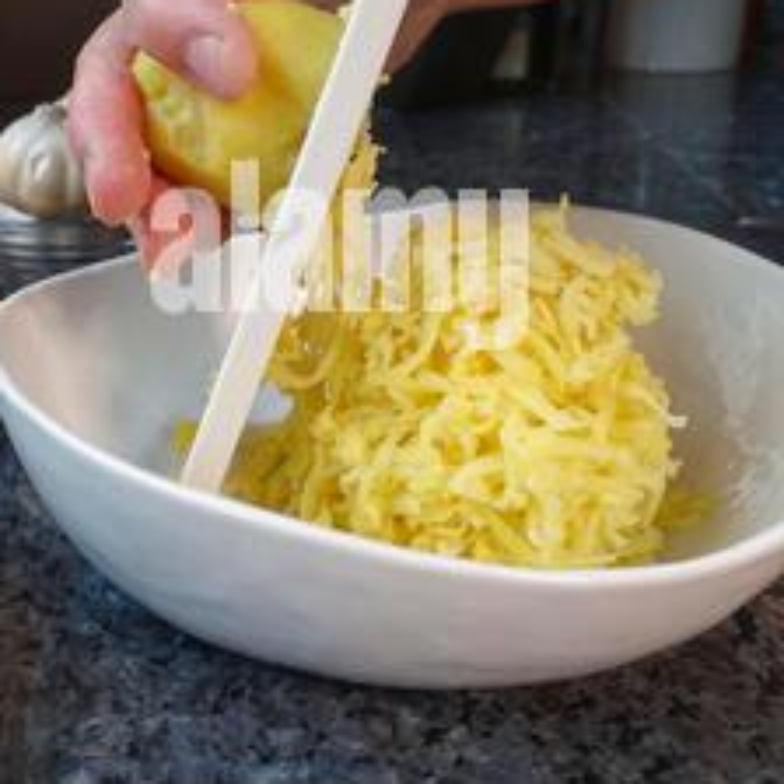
Question: Depth comparison between the point at x=425, y=635 and the point at x=162, y=309: which is farther?
Answer: The point at x=162, y=309

Question: What's the 3D distance the point at x=162, y=309 to the peeled boiled potato at x=257, y=113?
Answer: 0.109 meters

Question: What's the 3D distance the point at x=120, y=642 to the point at x=425, y=635?
Answer: 0.107 meters

Question: Is the peeled boiled potato at x=257, y=113 in excess of 1.1 meters from the lens?
Answer: No

